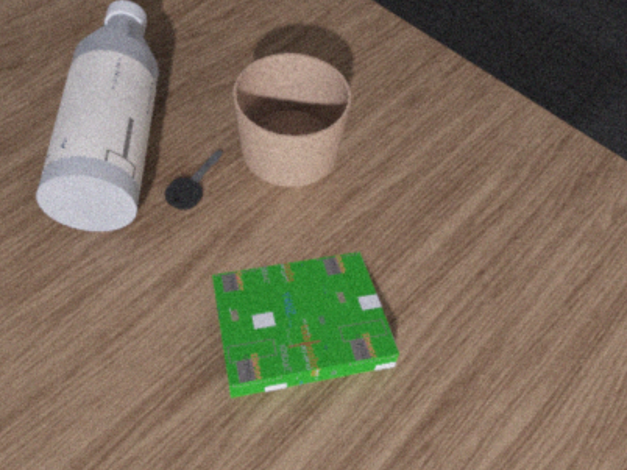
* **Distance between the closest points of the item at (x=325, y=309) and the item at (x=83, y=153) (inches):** 2.5 inches
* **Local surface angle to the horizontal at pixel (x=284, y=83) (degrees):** 86 degrees
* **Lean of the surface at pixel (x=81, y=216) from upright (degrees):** 0 degrees
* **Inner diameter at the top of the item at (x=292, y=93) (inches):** 3.0 inches
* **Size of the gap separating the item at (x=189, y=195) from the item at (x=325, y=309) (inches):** 2.2 inches
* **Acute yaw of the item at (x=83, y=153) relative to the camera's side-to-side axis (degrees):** 89 degrees
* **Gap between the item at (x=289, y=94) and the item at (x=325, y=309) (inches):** 2.5 inches
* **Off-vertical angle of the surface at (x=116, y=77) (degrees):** 69 degrees
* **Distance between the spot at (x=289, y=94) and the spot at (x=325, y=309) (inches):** 7.1 inches
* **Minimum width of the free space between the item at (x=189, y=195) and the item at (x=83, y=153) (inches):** 0.8 inches
